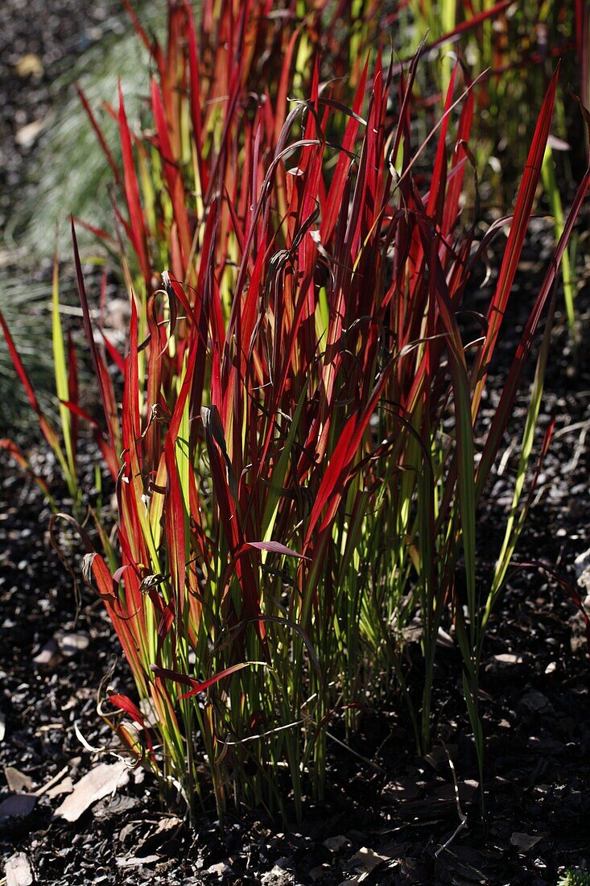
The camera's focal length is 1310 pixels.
closer one (the wood chip at pixel (93, 789), the twig at pixel (459, 809))	twig
the wood chip at pixel (93, 789) aperture needed (inches)	0.8
